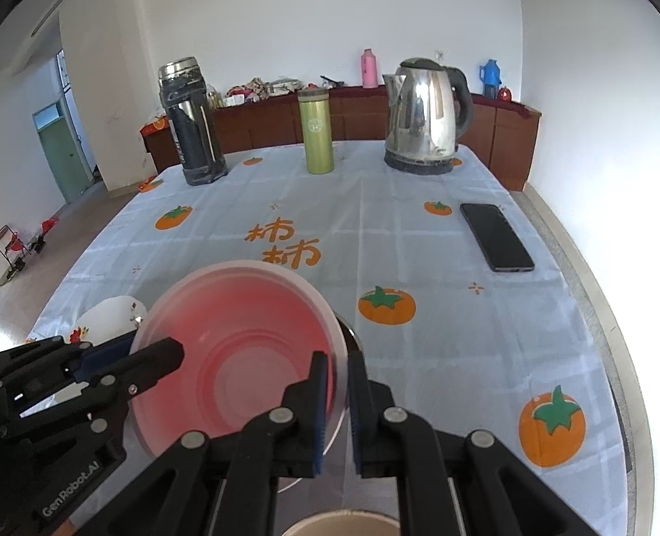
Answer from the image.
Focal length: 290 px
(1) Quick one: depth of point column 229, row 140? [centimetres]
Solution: 223.6
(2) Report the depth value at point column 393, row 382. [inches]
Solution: 9.5
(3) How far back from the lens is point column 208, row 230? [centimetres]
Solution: 46.9
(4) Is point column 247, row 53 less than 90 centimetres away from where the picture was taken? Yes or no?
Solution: no
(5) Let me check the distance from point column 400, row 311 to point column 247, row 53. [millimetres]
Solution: 2780
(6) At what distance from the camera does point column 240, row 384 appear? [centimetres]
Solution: 15.7
